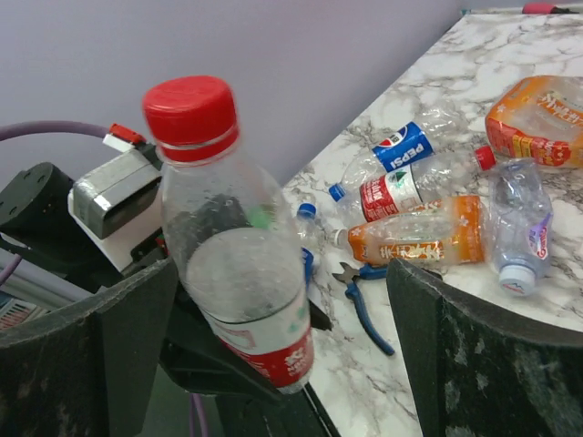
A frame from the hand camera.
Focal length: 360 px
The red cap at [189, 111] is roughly 2.9 cm across.
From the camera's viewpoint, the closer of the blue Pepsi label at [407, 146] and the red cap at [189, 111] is the red cap.
